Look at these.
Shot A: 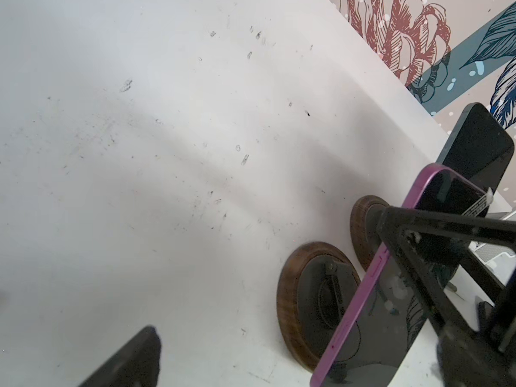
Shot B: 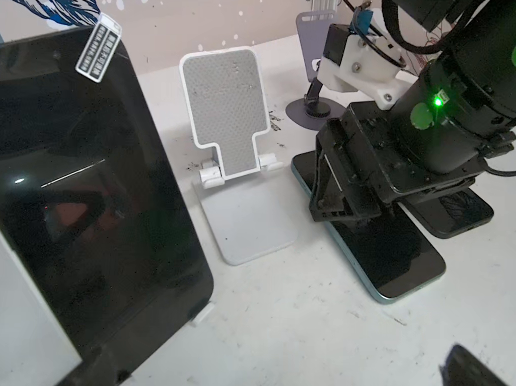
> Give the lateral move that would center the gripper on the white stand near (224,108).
left: 1.5 inches
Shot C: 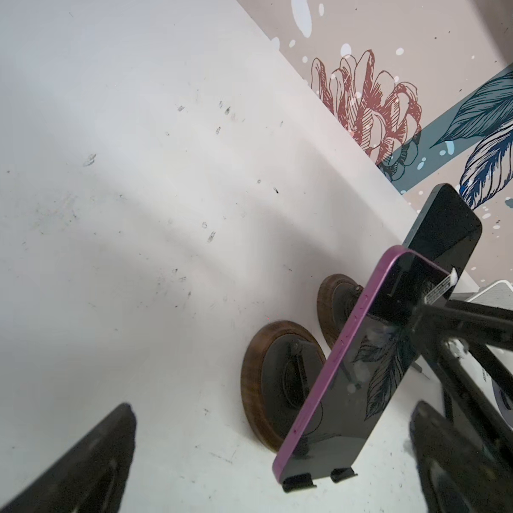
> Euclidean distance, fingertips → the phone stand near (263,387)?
4.9 inches
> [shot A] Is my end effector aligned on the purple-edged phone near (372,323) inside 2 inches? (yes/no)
no
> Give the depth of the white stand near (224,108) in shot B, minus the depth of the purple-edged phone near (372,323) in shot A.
3.8 inches
